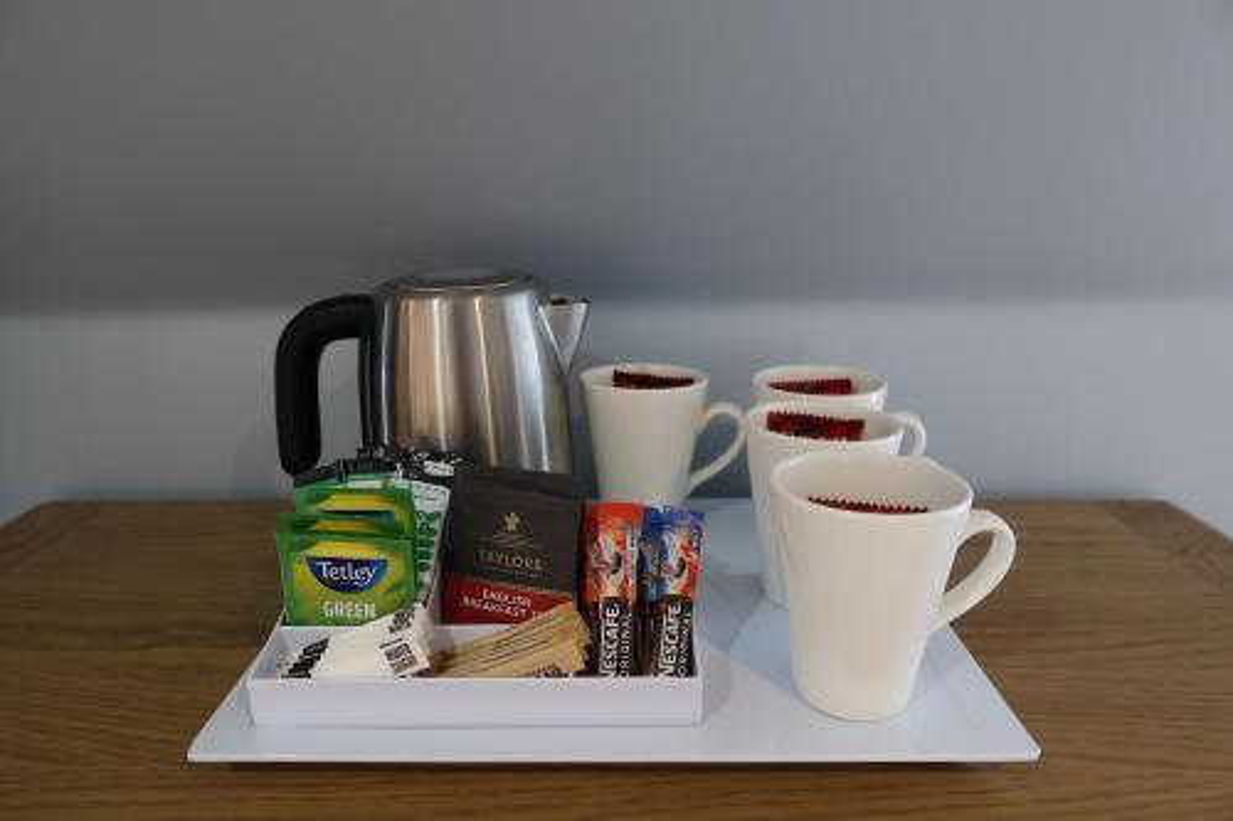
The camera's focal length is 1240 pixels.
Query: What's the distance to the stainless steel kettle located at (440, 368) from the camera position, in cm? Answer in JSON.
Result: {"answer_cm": 73}
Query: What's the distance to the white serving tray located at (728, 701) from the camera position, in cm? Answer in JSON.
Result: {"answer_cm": 60}
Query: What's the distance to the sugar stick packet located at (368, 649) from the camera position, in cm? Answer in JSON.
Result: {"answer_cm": 59}
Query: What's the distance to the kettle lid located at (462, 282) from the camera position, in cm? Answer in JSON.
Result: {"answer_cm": 74}
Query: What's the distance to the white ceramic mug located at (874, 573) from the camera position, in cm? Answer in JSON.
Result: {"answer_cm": 55}
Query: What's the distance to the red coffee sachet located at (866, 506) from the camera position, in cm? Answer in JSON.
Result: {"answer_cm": 60}
